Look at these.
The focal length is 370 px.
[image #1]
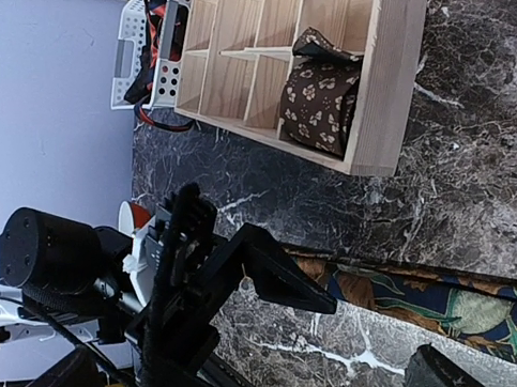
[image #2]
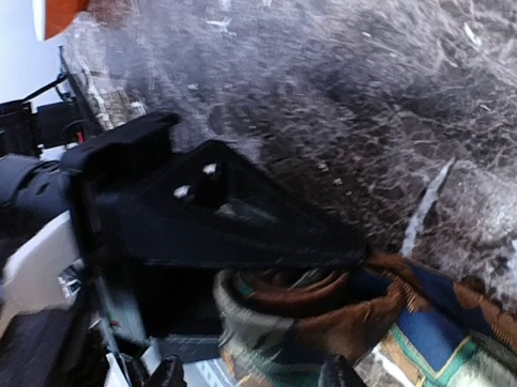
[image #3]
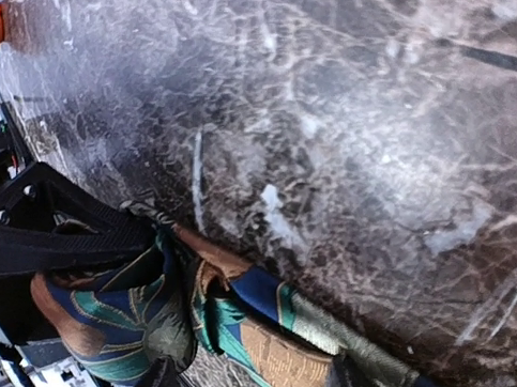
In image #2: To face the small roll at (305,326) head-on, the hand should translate 15 millimetres right and 8 millimetres up.
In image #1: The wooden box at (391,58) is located 204 millimetres from the end effector's fingertips.
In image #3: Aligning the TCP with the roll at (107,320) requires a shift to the left.
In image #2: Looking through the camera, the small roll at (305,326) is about 100 millimetres away.
